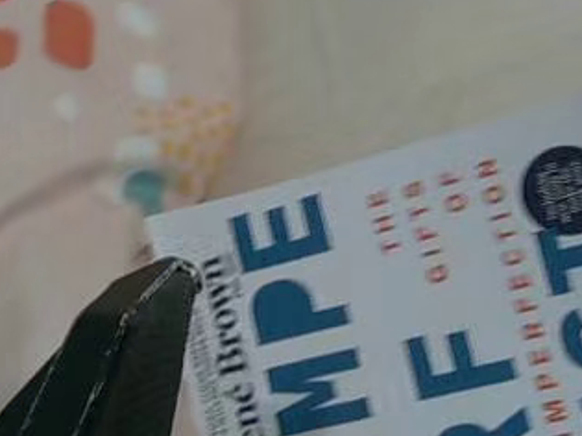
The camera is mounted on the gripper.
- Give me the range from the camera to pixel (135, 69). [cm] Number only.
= 35.0
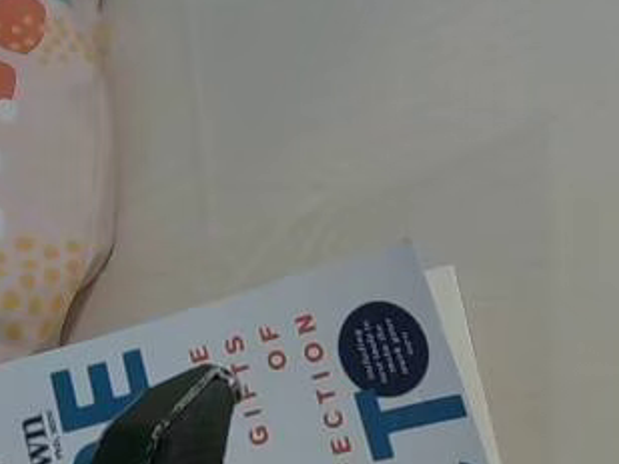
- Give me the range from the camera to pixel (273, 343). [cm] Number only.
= 30.6
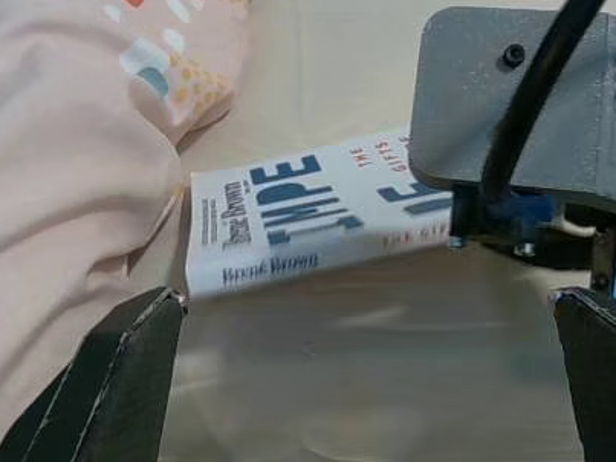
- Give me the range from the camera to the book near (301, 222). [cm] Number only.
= 30.0
